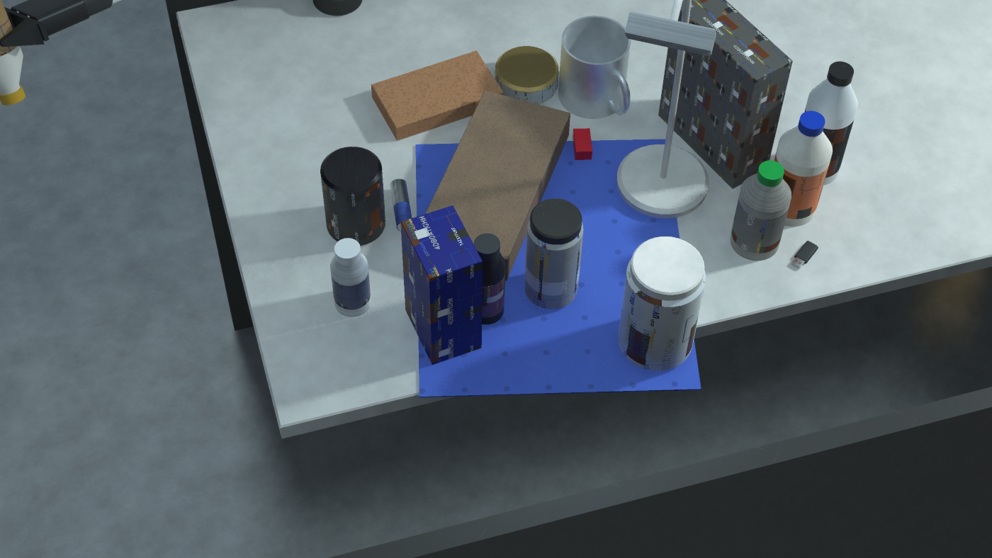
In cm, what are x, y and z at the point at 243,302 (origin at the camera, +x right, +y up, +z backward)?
(-44.3, -4.2, -275.3)

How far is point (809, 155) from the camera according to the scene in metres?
1.88

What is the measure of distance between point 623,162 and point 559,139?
0.291 feet

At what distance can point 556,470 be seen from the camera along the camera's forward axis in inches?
104.26

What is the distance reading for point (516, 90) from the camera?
206.8 centimetres

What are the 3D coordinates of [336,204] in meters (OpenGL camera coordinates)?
(-0.191, 0.090, -1.884)

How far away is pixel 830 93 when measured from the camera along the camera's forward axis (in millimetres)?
1905

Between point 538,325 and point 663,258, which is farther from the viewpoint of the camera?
point 538,325

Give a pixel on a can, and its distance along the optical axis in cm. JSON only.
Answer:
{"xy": [353, 195], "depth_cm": 186.5}

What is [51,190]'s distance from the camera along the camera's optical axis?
2998 mm

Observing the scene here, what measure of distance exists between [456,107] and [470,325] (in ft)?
1.22

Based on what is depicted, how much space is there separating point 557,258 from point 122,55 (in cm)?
169.6

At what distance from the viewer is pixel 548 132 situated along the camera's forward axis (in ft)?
6.57

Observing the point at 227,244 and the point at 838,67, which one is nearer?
the point at 838,67

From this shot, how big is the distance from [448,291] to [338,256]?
0.15 m

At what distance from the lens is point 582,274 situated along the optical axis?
1.92m

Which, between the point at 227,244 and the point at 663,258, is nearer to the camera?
the point at 663,258

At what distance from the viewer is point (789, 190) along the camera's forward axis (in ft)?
6.18

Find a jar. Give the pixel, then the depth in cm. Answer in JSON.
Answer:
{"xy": [661, 303], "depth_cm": 173.1}
